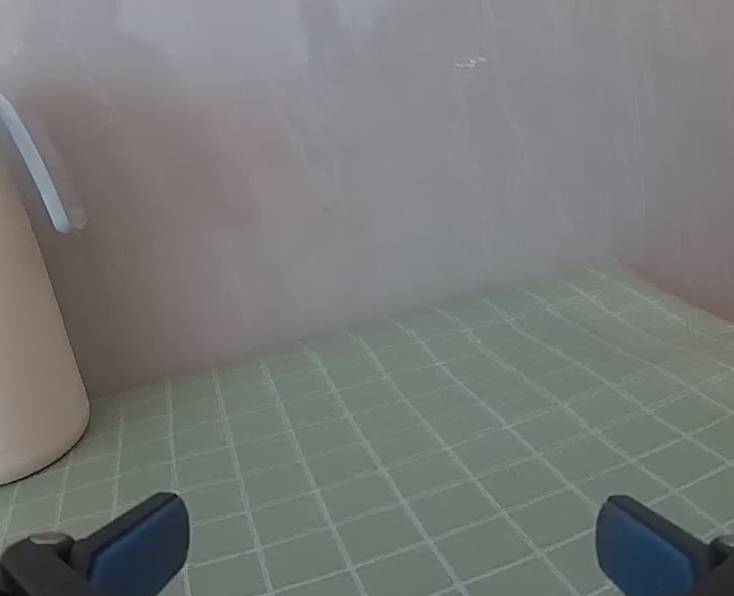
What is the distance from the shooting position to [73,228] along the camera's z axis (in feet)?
1.235

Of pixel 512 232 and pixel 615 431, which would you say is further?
pixel 512 232

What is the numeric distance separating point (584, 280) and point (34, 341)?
434mm

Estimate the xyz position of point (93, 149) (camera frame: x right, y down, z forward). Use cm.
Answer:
(-20.3, -11.2, 46.5)

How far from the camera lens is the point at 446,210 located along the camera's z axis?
55.2 cm

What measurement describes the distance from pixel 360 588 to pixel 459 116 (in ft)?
1.293

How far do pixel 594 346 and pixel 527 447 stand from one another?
0.421 feet

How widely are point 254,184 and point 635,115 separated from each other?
0.353 m

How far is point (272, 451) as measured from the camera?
376 mm

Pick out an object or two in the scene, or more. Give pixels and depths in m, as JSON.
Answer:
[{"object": "glossy grey wall", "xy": [411, 47], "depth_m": 0.512}]

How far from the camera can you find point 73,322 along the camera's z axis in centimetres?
48.8

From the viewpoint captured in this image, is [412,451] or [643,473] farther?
[412,451]

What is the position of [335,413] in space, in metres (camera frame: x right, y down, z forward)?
(-0.019, 0.070, 0.406)

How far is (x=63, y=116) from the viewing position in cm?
45.3

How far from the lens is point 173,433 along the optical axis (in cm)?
41.4

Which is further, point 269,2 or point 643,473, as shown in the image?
point 269,2

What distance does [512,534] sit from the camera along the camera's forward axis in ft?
0.899

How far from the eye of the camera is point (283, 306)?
53.3 cm
